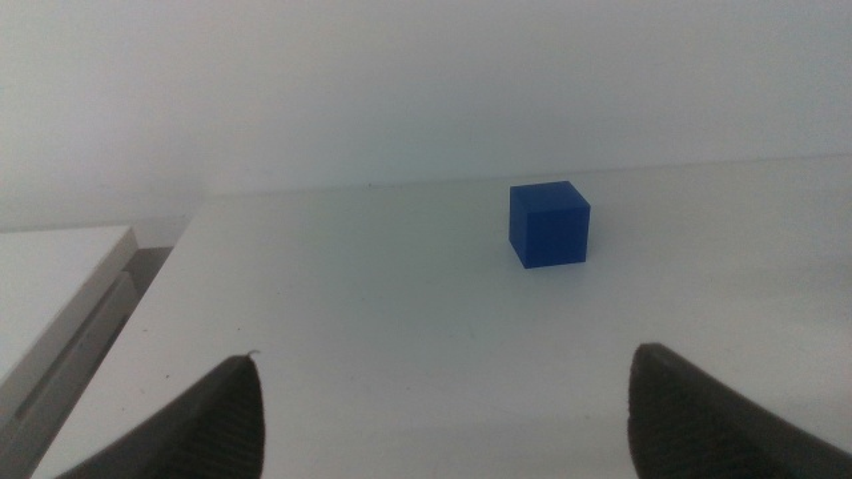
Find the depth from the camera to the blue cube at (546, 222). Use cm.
45.6
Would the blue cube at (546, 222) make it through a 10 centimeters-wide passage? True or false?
true
